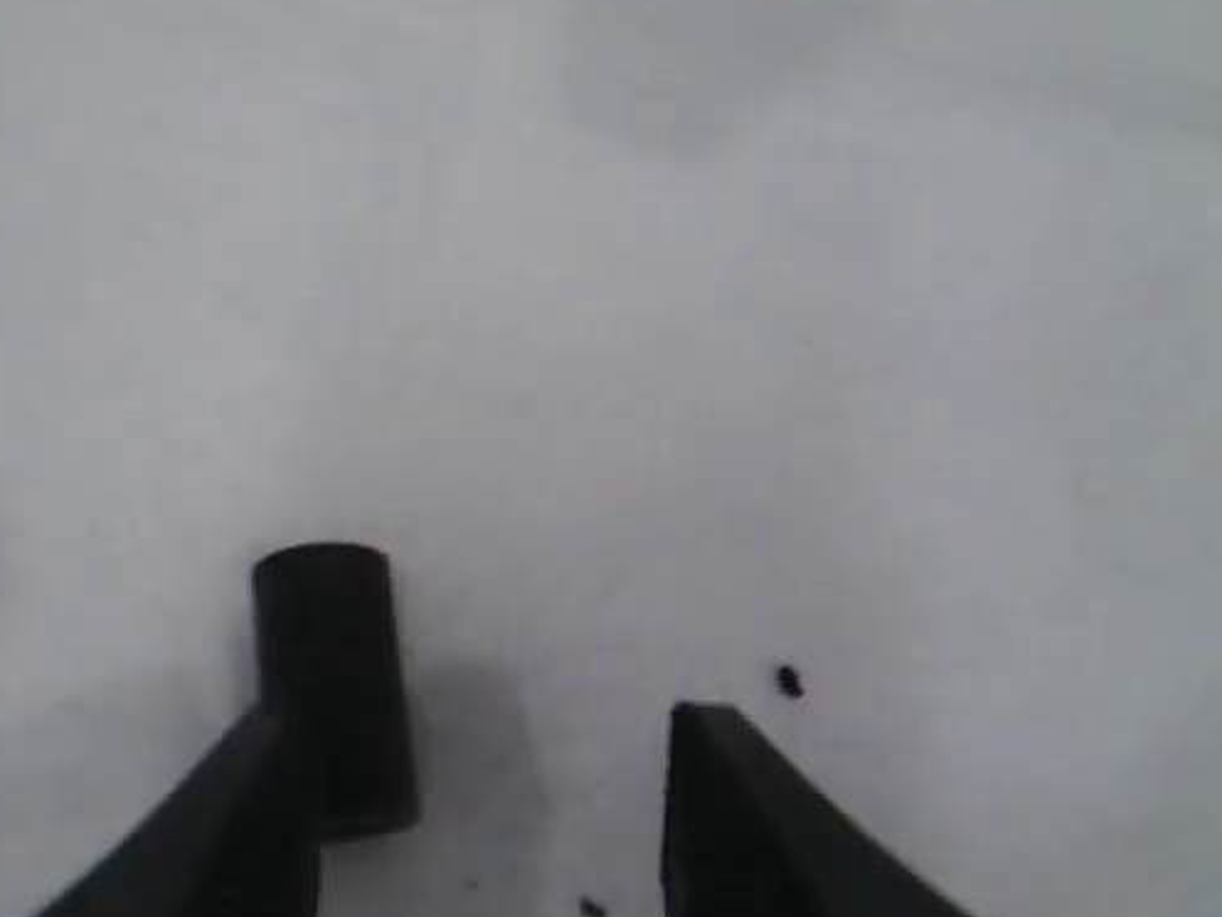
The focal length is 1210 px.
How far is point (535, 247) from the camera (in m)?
0.178
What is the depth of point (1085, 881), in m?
0.151
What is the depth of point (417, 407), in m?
0.166
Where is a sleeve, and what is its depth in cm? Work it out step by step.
Pixel: (336, 679)
Opposite edges: (313, 543), (353, 839)
Apparent size = sqrt((353 - 313)^2 + (839 - 543)^2) = 299 px
Actual size ≈ 3.4 cm
Depth = focal length * actual size / apparent size = 1210 * 3.4 / 299 = 13.8 cm
